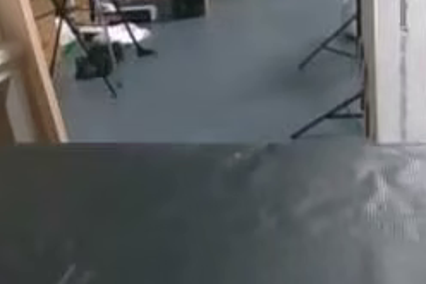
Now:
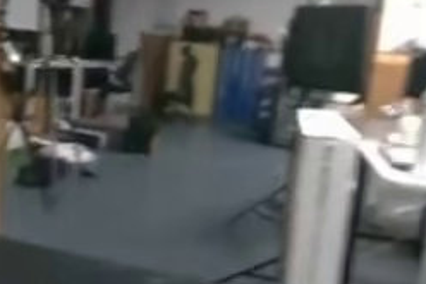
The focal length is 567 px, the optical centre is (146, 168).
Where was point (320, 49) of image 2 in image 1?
out of view
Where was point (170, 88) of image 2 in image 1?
out of view
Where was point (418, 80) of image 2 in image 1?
out of view
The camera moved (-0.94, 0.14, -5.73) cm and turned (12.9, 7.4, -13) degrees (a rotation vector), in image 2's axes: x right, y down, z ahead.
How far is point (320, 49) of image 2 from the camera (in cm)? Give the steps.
Same point in image 1: out of view, so can't triangulate
Depth by eye ≈ 213.9 cm
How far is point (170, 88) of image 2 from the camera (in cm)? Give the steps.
Same point in image 1: out of view, so can't triangulate
Depth by eye ≈ 762.9 cm
